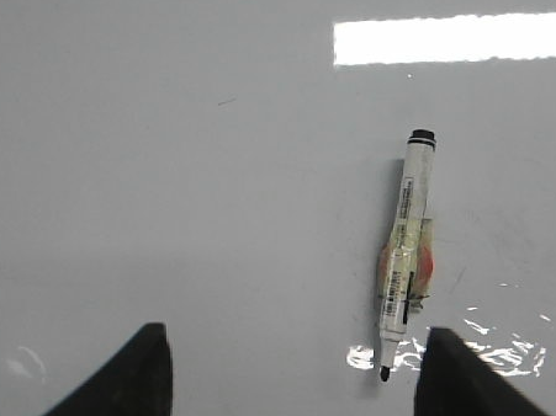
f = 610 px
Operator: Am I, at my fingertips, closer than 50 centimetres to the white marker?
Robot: Yep.
